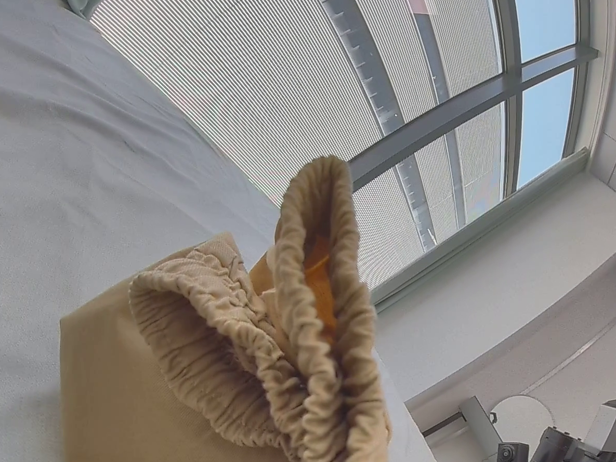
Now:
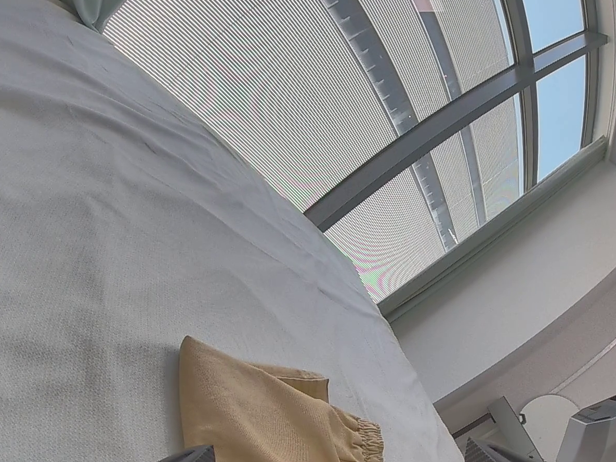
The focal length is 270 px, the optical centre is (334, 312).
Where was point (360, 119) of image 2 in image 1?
[346, 116]
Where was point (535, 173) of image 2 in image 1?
[515, 180]
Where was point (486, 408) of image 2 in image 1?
[457, 407]
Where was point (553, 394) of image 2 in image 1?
[523, 395]
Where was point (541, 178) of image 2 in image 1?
[521, 185]
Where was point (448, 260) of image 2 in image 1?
[426, 260]
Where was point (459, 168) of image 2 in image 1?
[442, 170]
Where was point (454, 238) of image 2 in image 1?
[433, 239]
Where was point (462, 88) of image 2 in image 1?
[450, 92]
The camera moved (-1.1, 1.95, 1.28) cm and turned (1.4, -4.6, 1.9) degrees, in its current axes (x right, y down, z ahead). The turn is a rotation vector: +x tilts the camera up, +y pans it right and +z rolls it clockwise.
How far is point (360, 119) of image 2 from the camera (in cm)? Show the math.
Match in image 1: (346, 116)
Lens distortion: too large to triangulate
Depth ≈ 114.2 cm
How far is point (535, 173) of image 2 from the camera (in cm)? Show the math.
Match in image 1: (515, 180)
Lens distortion: too large to triangulate
Depth ≈ 176.8 cm
